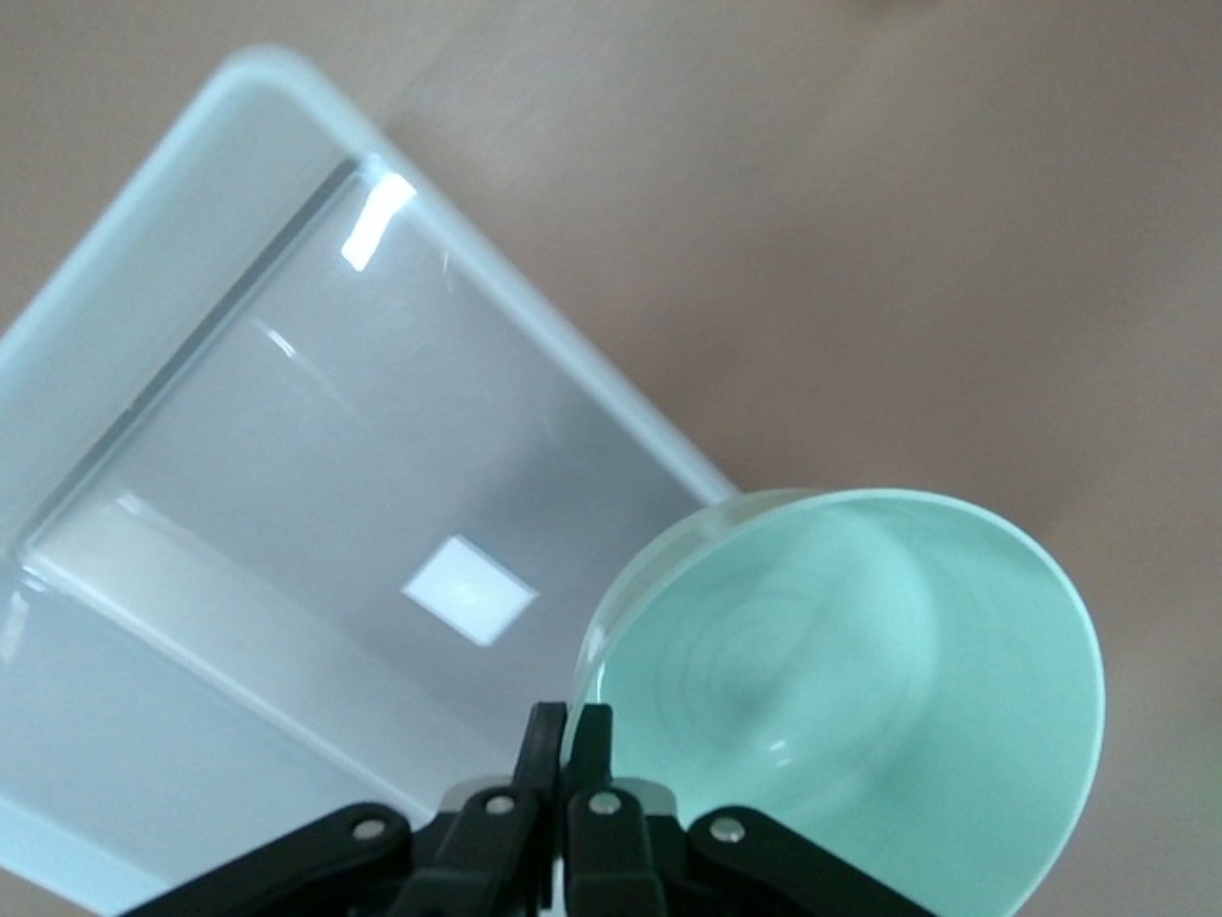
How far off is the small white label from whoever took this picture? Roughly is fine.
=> 13 in
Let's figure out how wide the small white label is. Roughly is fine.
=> 2 in
